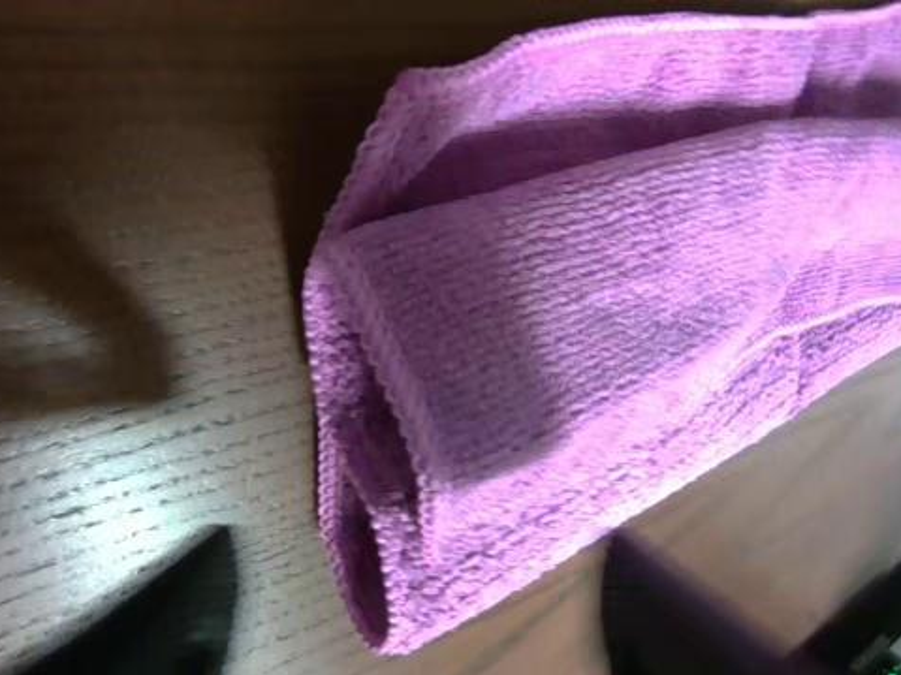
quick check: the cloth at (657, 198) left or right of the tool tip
Right.
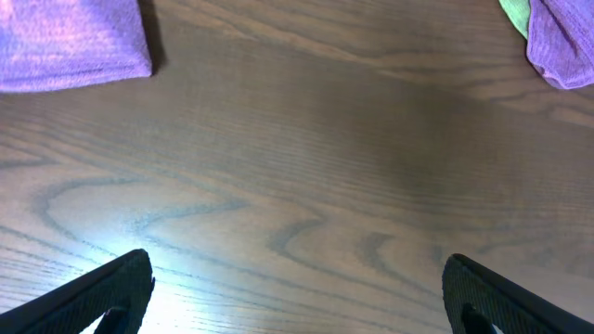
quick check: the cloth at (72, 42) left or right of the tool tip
Left.
